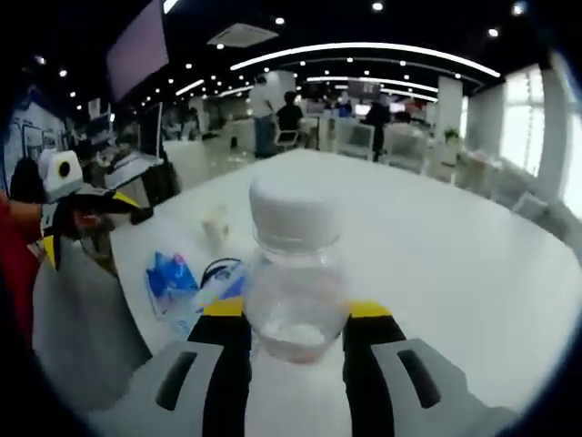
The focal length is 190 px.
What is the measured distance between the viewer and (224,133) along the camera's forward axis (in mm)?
4970

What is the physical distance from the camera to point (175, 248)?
40.6 cm

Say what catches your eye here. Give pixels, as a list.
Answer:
- upright bottle [296,273]

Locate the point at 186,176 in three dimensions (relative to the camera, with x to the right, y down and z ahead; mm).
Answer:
(-1213, -439, 1903)

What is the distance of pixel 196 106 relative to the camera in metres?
4.278

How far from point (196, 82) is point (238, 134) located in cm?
211.1

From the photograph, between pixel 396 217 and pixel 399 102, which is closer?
pixel 396 217

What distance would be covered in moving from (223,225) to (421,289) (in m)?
0.427

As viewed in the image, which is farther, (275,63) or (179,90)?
(275,63)

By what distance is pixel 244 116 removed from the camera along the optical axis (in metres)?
4.967

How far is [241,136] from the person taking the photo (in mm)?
4534

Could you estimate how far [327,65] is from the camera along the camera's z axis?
4.349 metres

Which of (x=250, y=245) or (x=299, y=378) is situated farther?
(x=250, y=245)

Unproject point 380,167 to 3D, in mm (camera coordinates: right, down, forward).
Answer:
(460, -253, 944)

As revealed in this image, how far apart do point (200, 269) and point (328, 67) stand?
20.064 feet

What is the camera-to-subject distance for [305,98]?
3245 millimetres

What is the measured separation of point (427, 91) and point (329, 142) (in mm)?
3453

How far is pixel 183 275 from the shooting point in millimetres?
322
